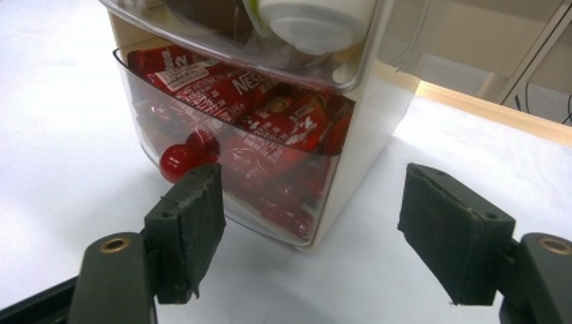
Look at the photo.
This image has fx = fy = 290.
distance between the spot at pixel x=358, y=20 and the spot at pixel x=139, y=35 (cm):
11.3
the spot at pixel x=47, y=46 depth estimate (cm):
30.5
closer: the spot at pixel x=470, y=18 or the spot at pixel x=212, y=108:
spot at pixel x=212, y=108
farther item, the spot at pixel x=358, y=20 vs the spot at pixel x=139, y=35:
spot at pixel x=139, y=35
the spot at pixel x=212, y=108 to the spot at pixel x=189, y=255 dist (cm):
8.2
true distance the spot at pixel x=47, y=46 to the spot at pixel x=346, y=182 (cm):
35.1
